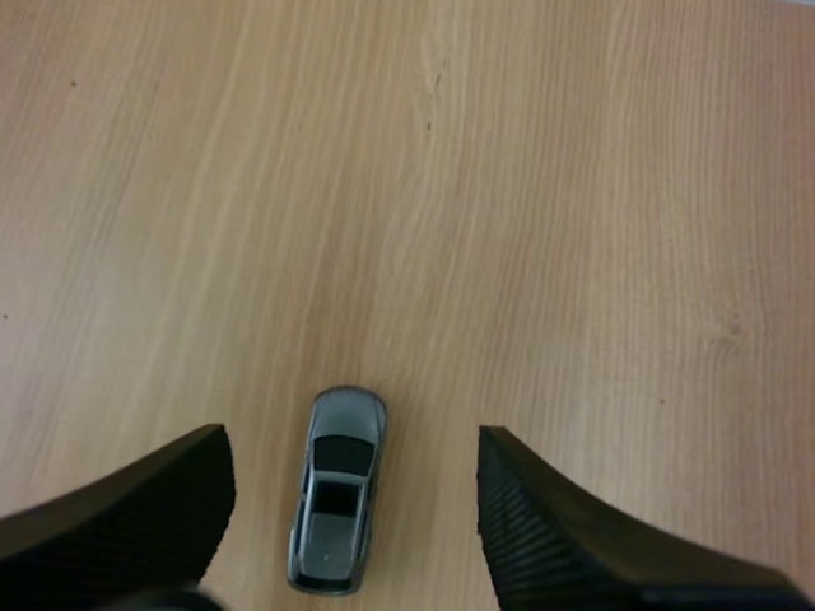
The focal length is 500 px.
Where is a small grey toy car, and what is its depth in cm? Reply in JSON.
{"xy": [329, 540], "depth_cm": 15.4}
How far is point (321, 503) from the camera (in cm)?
15.6
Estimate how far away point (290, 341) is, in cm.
18.6
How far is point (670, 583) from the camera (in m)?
0.054
